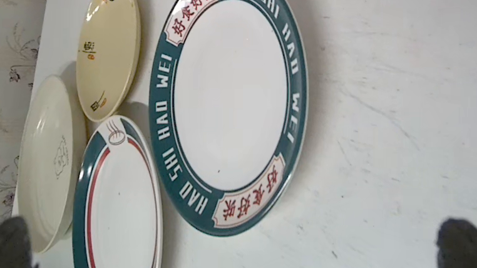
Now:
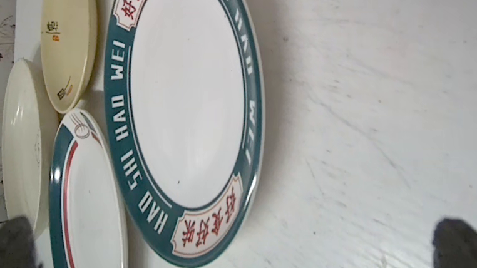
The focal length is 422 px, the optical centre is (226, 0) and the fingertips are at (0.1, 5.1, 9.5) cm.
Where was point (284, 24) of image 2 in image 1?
[322, 37]
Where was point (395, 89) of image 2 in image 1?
[410, 80]
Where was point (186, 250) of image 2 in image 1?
[227, 223]
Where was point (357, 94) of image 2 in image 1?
[380, 86]
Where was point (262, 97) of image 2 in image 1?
[306, 89]
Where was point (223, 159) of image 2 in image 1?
[264, 145]
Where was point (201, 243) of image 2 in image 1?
[243, 214]
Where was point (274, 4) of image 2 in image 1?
[314, 22]
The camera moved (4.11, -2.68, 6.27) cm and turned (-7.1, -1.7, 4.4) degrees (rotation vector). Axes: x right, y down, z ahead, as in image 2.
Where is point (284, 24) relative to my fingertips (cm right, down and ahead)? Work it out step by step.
In image 1: (322, 37)
Lens distortion: small
With the camera's turn undone = (322, 37) rotated by (7.1, 1.7, -4.4) degrees = (336, -23)
Parallax in x = 336 - 284 = 52 px
Pixels from centre = 336 - 226 = 110 px
Depth = (focal length * move right - pixels from centre * move ahead) / parallax = (422 * 4.11 - 110 * 6.27) / 52 = (1734.42 - 689.7) / 52 = 1044.72 / 52 = 20.1 cm
Right of the camera = (x - centre x) * depth / focal length = (284 - 226) * 20.1 / 422 = 2.8 cm
Down from the camera = (y - centre y) * depth / focal length = (24 - 0) * 20.1 / 422 = 1.1 cm
Offset = (right, down, depth) - fingertips = (2.8, 1.1, 20.1) - (0.1, 5.1, 9.5) = (2.7, -4.0, 10.6) cm
If I closed now, would that point be between the fingertips? no
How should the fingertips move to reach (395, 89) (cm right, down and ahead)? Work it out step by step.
In image 1: (410, 80)
Lens distortion: small
With the camera's turn undone = (410, 80) rotated by (7.1, 1.7, -4.4) degrees = (426, 13)
Parallax in y = 13 - 89 = -76 px
Pixels from centre = 13 - 0 = 13 px
Depth = (focal length * move down - pixels from centre * move ahead) / parallax = (422 * (-2.68) - 13 * 6.27) / (-76) = (-1130.96 - 81.51) / (-76) = -1212.47 / (-76) = 16.0 cm
Right of the camera: about 6.4 cm
Down from the camera: about 3.1 cm
Offset = (right, down, depth) - fingertips = (6.4, 3.1, 16.0) - (0.1, 5.1, 9.5) = (6.3, -2.0, 6.5) cm
If I closed now, would that point be between the fingertips? no
